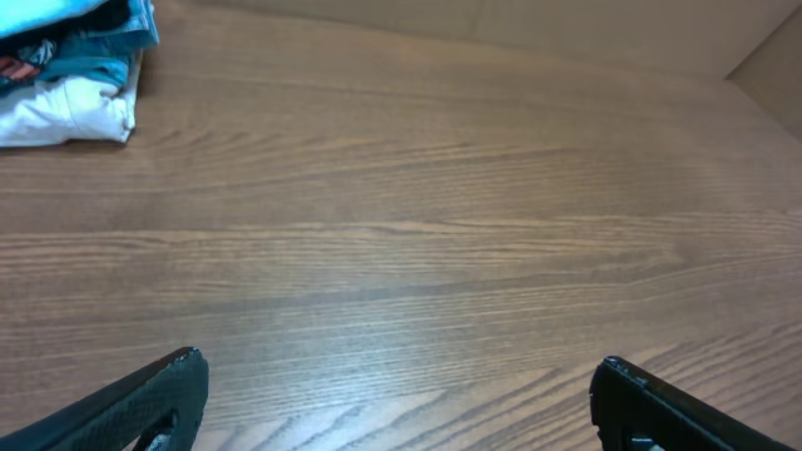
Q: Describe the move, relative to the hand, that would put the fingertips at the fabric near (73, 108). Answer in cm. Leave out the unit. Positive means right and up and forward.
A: [-26.8, 1.5, 26.5]
